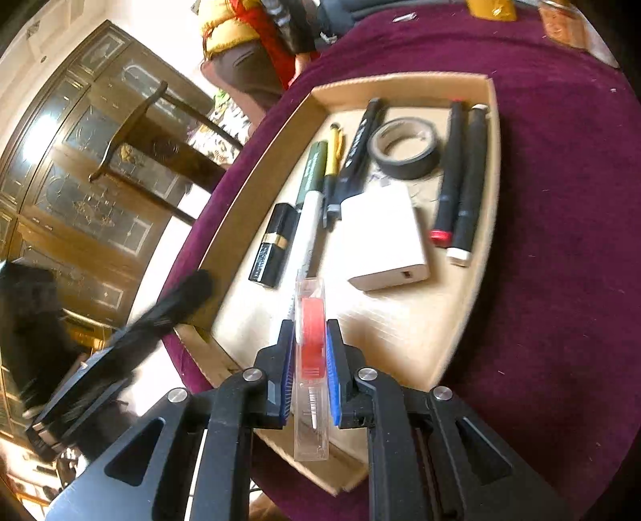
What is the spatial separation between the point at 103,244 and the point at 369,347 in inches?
122.72

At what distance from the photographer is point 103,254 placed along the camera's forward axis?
214.8 cm

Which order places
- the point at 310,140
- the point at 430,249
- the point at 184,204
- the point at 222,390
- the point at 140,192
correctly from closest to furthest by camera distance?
the point at 222,390, the point at 430,249, the point at 310,140, the point at 140,192, the point at 184,204

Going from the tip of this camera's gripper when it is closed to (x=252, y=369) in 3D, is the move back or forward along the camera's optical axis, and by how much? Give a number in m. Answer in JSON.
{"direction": "back", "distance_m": 0.046}

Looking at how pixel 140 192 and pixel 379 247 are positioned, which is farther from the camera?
pixel 140 192

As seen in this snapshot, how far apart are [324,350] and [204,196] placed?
92.04 inches

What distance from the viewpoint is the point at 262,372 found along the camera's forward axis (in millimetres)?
81

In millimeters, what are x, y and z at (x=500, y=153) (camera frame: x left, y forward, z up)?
(-143, 127, 81)

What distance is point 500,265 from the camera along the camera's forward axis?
0.111 m

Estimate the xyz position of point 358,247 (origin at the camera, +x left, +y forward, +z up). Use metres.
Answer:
(-0.029, 0.137, 0.009)

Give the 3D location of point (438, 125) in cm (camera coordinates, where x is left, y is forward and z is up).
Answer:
(-11.1, 16.4, 11.7)

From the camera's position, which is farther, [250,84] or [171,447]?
[250,84]

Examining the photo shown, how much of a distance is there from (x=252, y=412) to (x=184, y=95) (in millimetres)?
3413

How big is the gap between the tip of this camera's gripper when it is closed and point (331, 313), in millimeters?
34

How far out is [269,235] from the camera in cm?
20.0

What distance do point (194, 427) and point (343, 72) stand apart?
1.367ft

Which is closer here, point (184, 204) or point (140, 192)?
point (140, 192)

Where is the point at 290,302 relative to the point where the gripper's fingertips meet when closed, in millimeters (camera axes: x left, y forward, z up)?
(13, 40, 9)

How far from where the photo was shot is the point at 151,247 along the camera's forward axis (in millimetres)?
2561

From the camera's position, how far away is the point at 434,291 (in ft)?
0.419

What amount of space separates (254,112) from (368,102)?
122.6cm

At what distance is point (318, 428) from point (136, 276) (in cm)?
320.9

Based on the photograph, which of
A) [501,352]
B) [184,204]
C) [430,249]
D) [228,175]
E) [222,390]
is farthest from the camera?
[184,204]

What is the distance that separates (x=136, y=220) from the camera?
234.6 cm

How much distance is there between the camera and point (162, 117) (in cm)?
224.2

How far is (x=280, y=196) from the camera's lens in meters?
0.242

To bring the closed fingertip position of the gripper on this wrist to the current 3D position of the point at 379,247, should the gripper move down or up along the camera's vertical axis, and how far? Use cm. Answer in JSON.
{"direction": "up", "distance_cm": 4.5}
